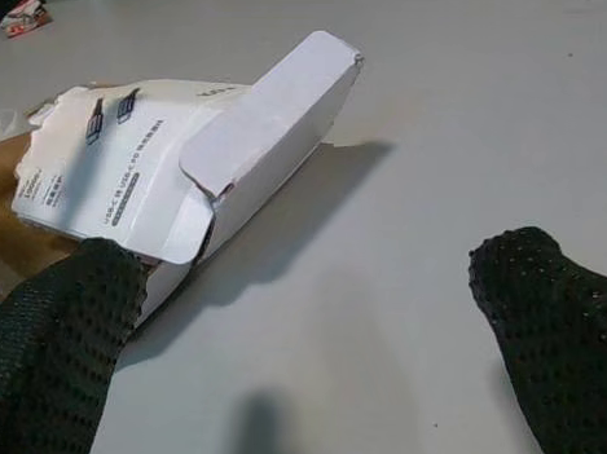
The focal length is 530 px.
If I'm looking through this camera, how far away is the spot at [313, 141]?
From the viewpoint of this photo, the spot at [313, 141] is 21.6 cm away.
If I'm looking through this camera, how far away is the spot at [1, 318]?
From the viewpoint of this photo, the spot at [1, 318] is 6.8 cm away.
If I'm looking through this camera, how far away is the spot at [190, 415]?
From the viewpoint of this photo, the spot at [190, 415] is 14.8 cm away.
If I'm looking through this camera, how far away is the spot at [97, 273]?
From the viewpoint of this photo, the spot at [97, 273] is 8.1 cm away.
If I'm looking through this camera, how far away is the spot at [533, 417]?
From the viewpoint of this photo, the spot at [533, 417] is 8.4 cm away.
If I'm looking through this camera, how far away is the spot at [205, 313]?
From the viewpoint of this photo, the spot at [205, 313] is 18.0 cm away.
